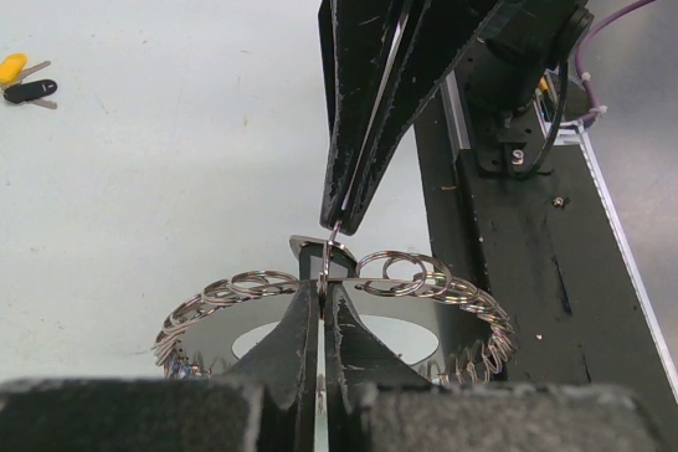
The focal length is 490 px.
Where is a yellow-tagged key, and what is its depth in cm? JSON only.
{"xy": [8, 67], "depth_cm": 49.3}
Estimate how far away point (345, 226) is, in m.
0.154
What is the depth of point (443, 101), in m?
0.506
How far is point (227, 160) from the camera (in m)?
0.449
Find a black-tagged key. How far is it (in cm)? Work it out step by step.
Pixel: (31, 91)
Edges: (3, 93), (51, 93)
Size in pixels = 51 - 3 = 48 px
Real size: about 4.5 cm
Depth = focal length * real size / size in pixels = 490 * 4.5 / 48 = 45.9 cm
